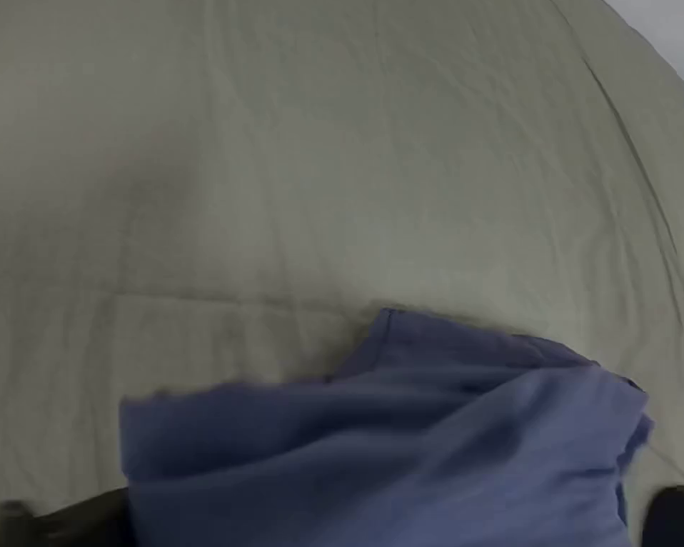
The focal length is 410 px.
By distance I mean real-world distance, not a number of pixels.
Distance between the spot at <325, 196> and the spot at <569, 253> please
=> 0.192m
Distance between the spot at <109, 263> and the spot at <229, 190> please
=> 0.065m
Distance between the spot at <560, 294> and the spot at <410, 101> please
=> 0.170m
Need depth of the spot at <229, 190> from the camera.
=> 0.190m
